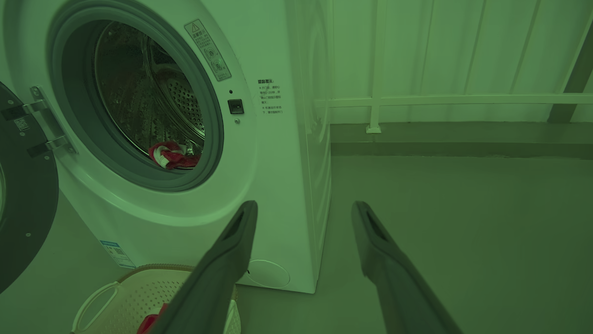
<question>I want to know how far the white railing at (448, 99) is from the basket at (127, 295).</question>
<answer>approx. 142.7 cm</answer>
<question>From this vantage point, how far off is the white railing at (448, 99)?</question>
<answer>approx. 115.7 cm</answer>
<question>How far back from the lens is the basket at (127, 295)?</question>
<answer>approx. 52.1 cm</answer>
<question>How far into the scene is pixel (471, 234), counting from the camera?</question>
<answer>approx. 70.3 cm</answer>
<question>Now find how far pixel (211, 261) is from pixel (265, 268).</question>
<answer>approx. 52.1 cm</answer>
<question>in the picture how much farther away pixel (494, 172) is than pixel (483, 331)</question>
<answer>approx. 51.4 cm</answer>
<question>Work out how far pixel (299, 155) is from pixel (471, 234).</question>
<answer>approx. 65.7 cm</answer>
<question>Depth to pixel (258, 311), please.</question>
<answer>approx. 56.2 cm</answer>
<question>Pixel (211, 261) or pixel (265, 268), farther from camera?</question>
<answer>pixel (265, 268)</answer>
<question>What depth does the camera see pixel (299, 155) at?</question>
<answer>approx. 38.2 cm</answer>
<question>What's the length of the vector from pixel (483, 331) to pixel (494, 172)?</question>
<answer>approx. 74.4 cm</answer>
